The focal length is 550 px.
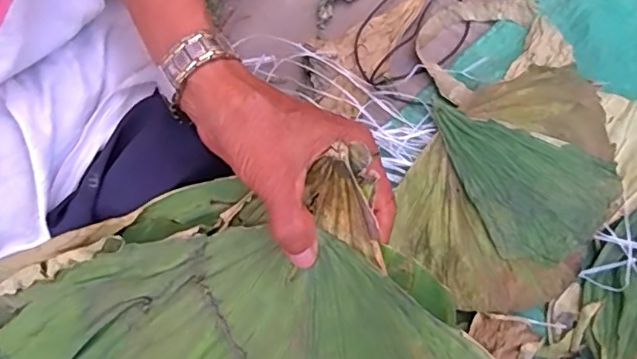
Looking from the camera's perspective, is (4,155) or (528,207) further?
(528,207)

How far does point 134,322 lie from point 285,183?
11.2 centimetres

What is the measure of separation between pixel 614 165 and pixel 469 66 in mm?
228

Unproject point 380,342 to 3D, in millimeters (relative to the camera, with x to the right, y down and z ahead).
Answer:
(29, 75, 260)

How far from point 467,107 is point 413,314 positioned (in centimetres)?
54.2

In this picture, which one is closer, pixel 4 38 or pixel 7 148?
pixel 4 38

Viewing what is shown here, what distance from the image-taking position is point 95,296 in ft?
0.972

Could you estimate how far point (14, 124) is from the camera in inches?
12.18

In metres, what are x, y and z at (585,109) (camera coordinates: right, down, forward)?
(0.350, -0.092, 0.709)

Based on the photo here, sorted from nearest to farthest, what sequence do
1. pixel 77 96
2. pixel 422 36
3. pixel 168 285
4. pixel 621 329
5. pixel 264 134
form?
pixel 264 134 < pixel 168 285 < pixel 77 96 < pixel 621 329 < pixel 422 36

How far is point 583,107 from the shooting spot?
0.710m

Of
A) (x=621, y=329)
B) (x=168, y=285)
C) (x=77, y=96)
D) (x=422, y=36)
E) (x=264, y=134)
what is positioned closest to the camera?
(x=264, y=134)

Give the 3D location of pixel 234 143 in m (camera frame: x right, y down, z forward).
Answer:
(-0.041, -0.018, 0.271)

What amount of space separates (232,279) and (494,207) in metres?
0.490

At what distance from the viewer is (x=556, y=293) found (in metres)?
0.681

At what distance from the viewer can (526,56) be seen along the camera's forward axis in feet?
2.482

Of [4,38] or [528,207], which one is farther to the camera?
[528,207]

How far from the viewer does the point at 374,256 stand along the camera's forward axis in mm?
272

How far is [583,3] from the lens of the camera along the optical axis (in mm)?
793

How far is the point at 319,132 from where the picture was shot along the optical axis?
27.6cm

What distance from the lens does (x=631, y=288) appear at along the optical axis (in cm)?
65.5

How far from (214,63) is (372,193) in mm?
103

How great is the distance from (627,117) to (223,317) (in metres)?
0.645
